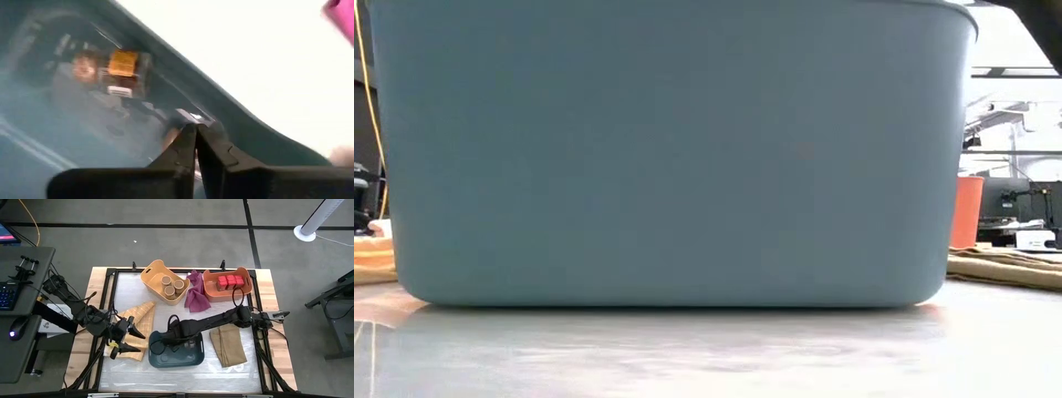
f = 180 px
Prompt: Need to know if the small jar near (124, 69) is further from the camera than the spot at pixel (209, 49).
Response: No

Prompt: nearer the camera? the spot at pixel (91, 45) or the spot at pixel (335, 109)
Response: The spot at pixel (91, 45)

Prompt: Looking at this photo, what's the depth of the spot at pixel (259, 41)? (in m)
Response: 0.186 m

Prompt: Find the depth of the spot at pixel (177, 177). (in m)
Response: 0.034 m

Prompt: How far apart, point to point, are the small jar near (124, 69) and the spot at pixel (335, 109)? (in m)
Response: 0.242 m

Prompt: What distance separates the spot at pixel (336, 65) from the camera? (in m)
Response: 0.199 m

